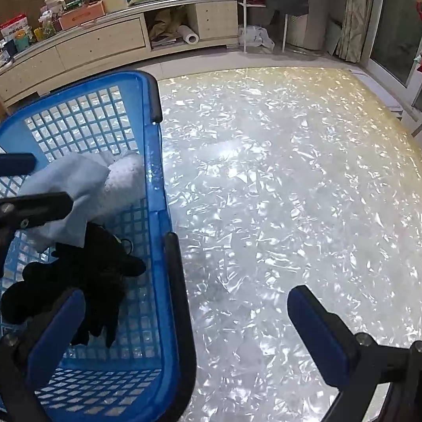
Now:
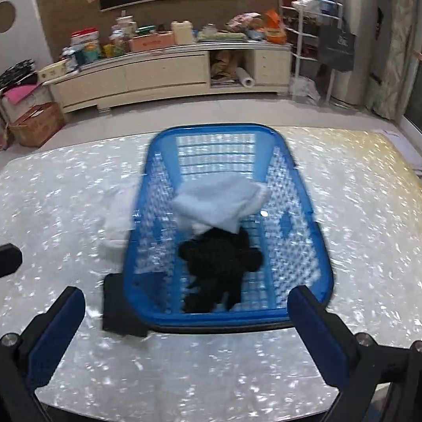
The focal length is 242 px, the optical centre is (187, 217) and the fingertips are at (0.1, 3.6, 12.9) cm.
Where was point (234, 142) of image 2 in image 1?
[99, 104]
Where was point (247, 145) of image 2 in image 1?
[115, 104]
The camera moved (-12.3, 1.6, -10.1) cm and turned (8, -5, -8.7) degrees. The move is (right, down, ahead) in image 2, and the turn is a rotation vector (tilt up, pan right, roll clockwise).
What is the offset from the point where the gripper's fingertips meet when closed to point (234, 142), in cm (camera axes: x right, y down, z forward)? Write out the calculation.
Same point in image 1: (99, 104)
Lens distortion: too large to triangulate
Depth by eye ≈ 33.2 cm
Right of the camera ≈ 6.8 cm
Down from the camera ≈ -10.8 cm
From the fingertips = (right, down, depth) − fingertips = (6.8, -10.8, 33.2) − (0.1, 3.6, 12.9) = (6.7, -14.4, 20.3) cm
Between the fingers? no
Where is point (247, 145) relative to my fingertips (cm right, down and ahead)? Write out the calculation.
Same point in image 1: (115, 104)
Lens distortion: too large to triangulate
Depth by eye ≈ 33.2 cm
Right of the camera ≈ 8.7 cm
Down from the camera ≈ -10.5 cm
From the fingertips = (right, down, depth) − fingertips = (8.7, -10.5, 33.2) − (0.1, 3.6, 12.9) = (8.6, -14.1, 20.3) cm
Between the fingers? no
